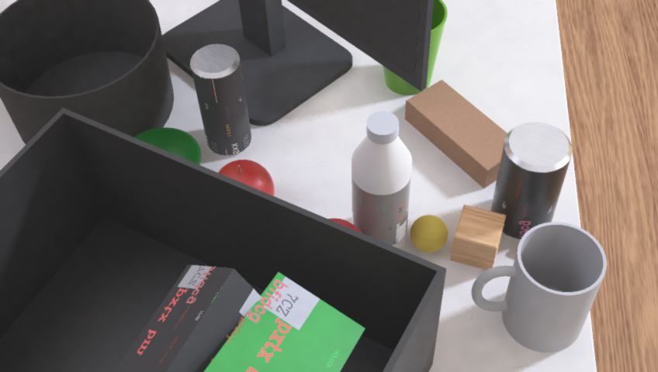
Range to pixel (x=119, y=315)? Answer in mm. Number only. -> 865
Between the ball located at (x=428, y=233) and pixel (x=180, y=98), what's closest to the camera? -> ball located at (x=428, y=233)
depth from camera for the cube located at (x=477, y=237)
Answer in mm. Number only. -> 861
Let me know the depth of pixel (x=367, y=287). Answer in mm. Number only. -> 767
Is the mug located at (x=555, y=269) further away from the camera than pixel (x=642, y=134)? -> No
quick q: pixel (x=243, y=0) farther from cam than the bottle located at (x=382, y=181)? -> Yes
What distance is pixel (x=299, y=230) from the camera at? Answer in mm. Number only. -> 753
In this picture, how far from the camera is pixel (x=576, y=263)? Answer in mm. Number only. -> 820
